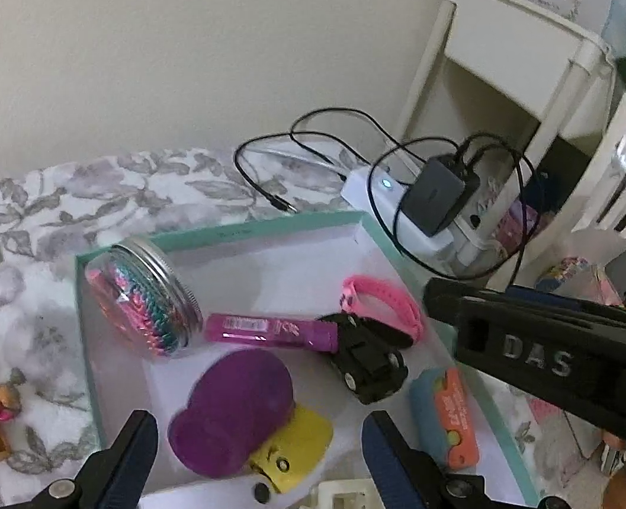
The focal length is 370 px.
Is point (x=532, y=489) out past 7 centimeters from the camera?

yes

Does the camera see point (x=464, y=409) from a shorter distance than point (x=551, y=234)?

yes

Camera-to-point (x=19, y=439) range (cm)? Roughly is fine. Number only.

13

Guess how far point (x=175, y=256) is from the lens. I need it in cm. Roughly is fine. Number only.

24

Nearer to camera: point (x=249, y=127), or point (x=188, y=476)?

point (x=188, y=476)

